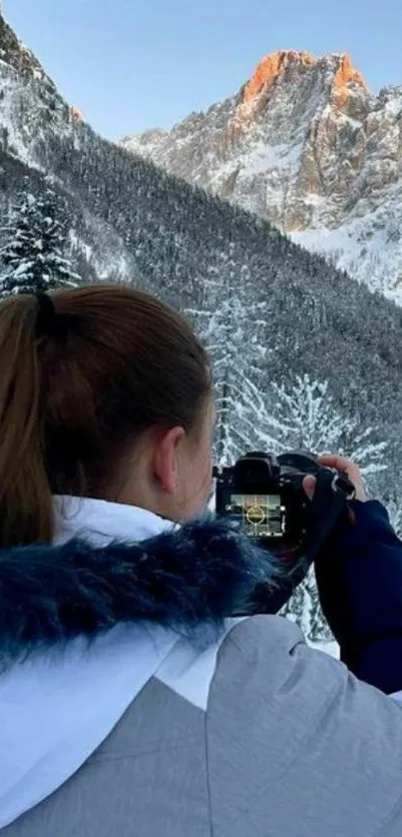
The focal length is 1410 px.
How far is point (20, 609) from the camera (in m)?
1.10
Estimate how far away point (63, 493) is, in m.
1.19
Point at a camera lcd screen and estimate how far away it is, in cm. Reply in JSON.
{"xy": [259, 514], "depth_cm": 153.6}
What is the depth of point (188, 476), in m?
1.23
